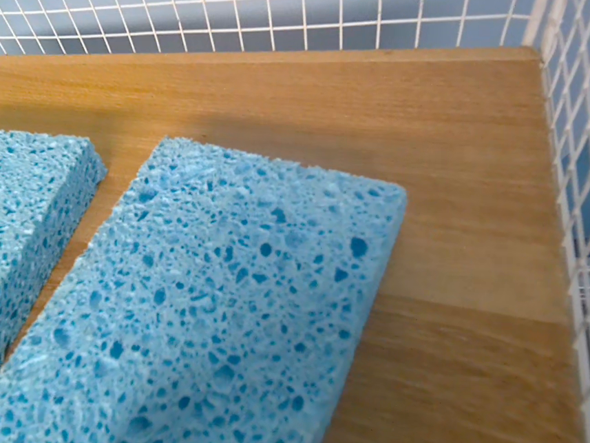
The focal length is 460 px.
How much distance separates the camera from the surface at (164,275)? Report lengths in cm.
11.5 centimeters

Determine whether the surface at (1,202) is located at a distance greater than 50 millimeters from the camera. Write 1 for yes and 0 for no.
1

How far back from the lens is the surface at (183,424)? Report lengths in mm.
95 millimeters

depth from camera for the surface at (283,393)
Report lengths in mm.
100 millimeters

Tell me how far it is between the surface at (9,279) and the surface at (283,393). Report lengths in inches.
3.2 inches

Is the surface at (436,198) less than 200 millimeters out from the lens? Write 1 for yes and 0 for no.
1

